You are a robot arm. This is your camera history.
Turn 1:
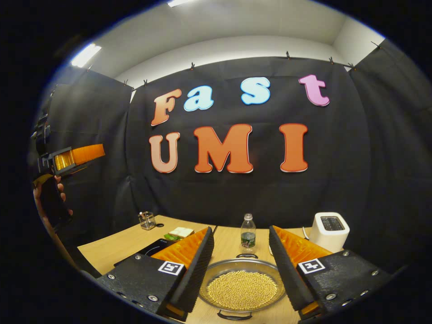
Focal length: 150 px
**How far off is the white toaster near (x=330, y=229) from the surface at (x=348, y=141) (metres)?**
0.628m

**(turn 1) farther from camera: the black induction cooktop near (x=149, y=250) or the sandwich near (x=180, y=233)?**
The sandwich

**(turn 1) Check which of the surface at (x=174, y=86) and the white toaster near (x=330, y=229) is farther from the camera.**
The surface at (x=174, y=86)

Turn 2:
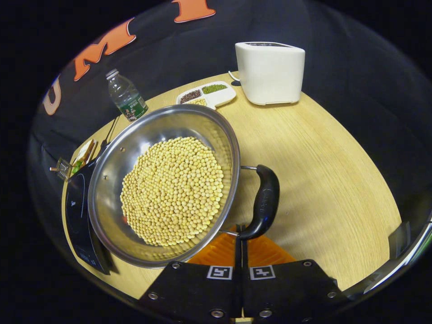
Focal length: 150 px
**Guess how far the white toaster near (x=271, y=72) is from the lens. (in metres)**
0.199m

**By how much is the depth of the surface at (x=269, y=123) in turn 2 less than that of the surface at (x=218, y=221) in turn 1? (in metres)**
0.604m

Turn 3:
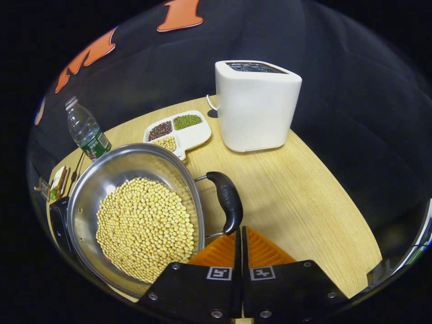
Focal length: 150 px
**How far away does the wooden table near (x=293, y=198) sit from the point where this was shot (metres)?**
0.183m

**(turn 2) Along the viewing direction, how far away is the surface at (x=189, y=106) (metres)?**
0.214m

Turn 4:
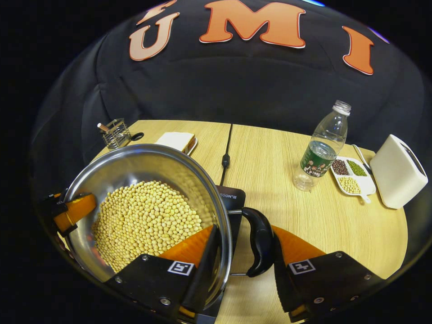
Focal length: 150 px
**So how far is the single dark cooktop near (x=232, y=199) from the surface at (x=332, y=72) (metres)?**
0.583m

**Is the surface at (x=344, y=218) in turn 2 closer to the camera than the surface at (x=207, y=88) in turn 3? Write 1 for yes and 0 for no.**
1

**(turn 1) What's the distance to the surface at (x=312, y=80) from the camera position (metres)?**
0.628m

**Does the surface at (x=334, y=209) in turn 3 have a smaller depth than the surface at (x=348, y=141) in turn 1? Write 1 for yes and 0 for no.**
1

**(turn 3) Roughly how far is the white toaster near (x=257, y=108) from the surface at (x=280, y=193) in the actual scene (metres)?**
0.144m

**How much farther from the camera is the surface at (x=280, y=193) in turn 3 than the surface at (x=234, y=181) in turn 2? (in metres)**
0.073m

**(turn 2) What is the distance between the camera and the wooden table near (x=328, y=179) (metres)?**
0.157m

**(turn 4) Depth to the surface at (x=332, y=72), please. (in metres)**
0.288m

